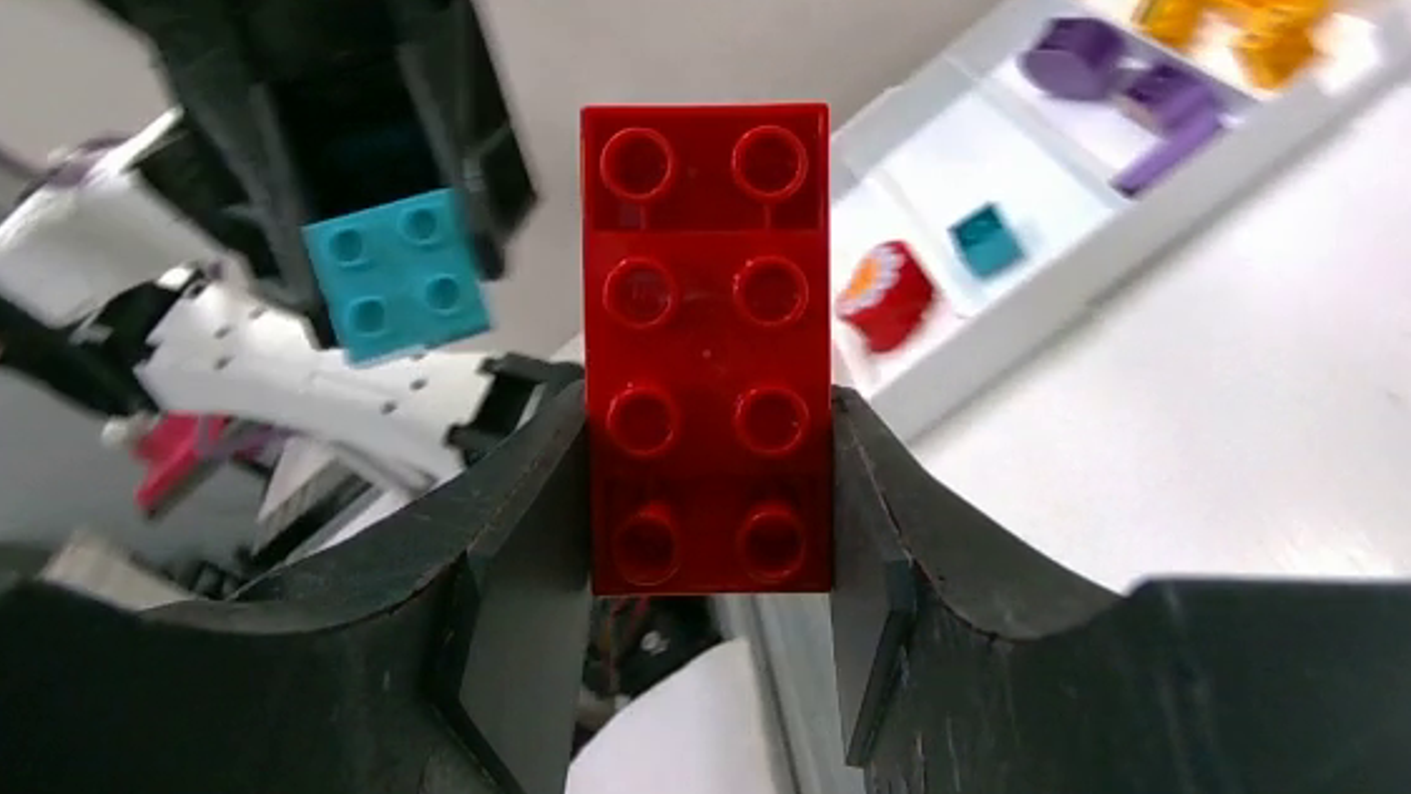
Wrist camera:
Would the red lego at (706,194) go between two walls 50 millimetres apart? Yep
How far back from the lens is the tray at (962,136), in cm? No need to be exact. Around 69 centimetres
